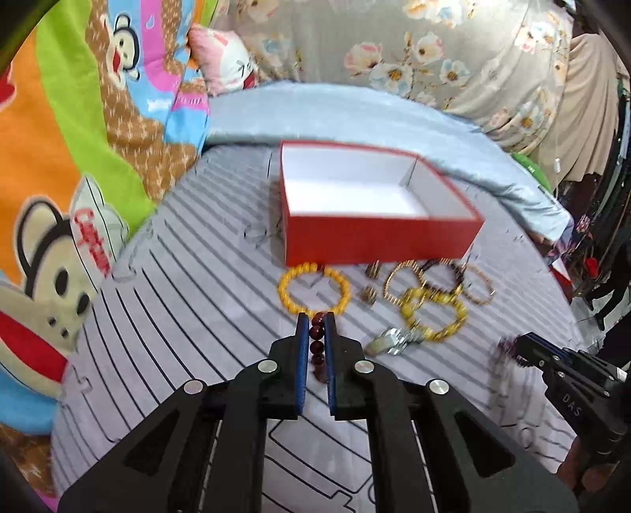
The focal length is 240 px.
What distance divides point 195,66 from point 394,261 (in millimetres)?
960

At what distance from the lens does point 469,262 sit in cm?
27.9

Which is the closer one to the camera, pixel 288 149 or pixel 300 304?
pixel 300 304

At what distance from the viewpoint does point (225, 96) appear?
715mm

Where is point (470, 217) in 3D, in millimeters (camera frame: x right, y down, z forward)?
(195, -49, 258)

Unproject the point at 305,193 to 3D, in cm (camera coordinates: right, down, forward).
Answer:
(-1.4, -9.0, 33.9)

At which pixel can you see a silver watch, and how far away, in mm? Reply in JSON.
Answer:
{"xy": [394, 340], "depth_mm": 179}

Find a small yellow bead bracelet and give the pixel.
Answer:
(313, 290)

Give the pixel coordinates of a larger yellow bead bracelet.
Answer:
[434, 313]

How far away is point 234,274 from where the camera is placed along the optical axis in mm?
225

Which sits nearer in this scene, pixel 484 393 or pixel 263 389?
pixel 263 389

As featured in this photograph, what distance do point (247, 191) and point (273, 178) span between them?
54mm

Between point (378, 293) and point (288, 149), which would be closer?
point (378, 293)

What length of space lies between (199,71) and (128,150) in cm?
60.6

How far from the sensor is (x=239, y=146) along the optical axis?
0.446 meters

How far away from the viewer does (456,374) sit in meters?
0.173

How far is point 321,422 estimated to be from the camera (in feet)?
0.467

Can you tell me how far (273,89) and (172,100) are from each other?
1.952 feet

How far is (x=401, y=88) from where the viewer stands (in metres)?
0.969

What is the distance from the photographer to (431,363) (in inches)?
7.14
